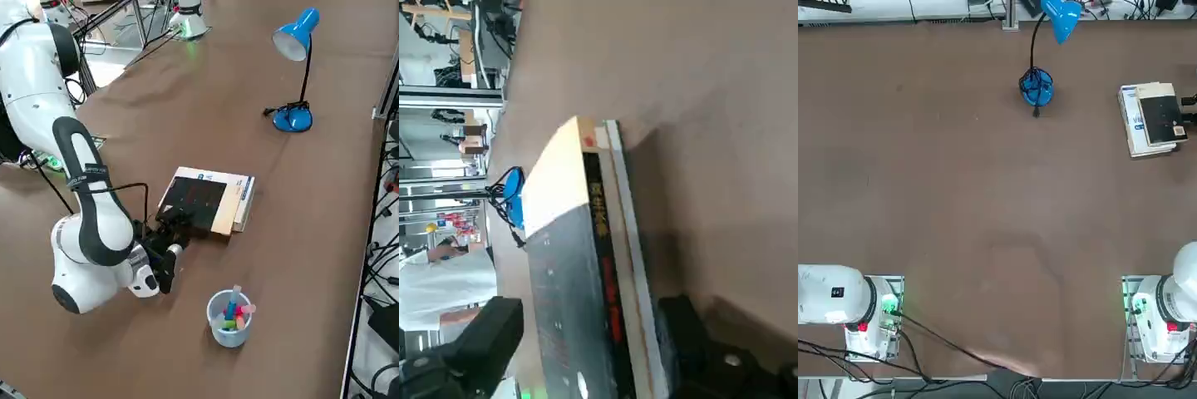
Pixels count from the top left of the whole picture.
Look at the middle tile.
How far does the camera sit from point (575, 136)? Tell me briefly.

17.7 cm, roughly.

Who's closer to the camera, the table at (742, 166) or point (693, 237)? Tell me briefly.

The table at (742, 166) is closest.

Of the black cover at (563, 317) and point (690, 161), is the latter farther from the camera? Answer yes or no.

no

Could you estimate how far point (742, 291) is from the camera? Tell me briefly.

It's roughly 13.9 cm from the lens.

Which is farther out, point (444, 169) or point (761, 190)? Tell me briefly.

Point (444, 169), I'd say.

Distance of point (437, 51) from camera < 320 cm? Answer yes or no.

no

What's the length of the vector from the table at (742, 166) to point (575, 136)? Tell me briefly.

Approximately 8.7 cm.

